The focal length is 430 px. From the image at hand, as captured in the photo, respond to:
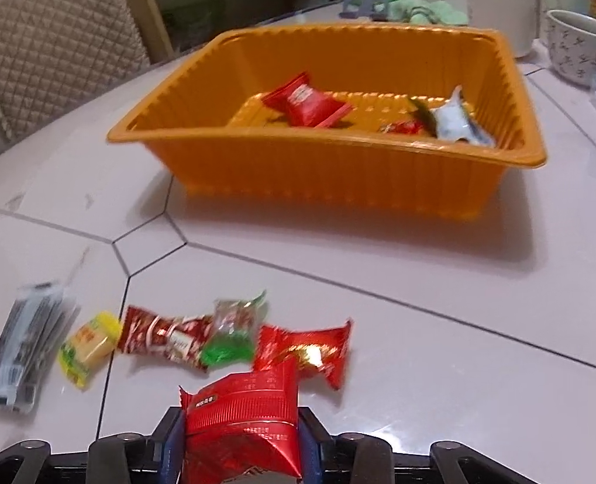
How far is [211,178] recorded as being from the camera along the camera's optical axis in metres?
0.306

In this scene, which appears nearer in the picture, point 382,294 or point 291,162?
point 382,294

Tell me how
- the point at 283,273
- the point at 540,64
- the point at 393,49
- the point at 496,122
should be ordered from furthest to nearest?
the point at 540,64 → the point at 393,49 → the point at 496,122 → the point at 283,273

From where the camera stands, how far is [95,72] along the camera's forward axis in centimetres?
100.6

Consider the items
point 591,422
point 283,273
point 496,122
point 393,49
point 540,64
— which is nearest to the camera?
point 591,422

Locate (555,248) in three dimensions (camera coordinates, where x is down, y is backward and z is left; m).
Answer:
(-0.003, -0.241, -0.162)

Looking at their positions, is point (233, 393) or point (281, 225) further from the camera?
point (281, 225)

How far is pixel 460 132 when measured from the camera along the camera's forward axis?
28.5cm

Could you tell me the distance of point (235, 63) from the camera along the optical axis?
408 millimetres

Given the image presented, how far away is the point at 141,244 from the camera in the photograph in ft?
0.969

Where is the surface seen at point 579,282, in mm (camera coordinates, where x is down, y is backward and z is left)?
(16, -221, -169)

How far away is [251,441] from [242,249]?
171mm

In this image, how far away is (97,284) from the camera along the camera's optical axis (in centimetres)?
27.4

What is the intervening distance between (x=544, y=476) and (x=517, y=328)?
79 millimetres

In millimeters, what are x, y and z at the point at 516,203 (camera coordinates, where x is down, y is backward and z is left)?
(-31, -272, -150)

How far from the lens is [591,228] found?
24.8 cm

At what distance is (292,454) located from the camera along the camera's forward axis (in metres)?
0.109

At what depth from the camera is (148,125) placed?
0.304 meters

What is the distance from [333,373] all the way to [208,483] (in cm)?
8.4

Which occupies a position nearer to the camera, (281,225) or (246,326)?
(246,326)

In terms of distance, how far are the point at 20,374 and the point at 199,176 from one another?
0.180 meters

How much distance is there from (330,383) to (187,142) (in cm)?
17.4

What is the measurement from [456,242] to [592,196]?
0.427 ft
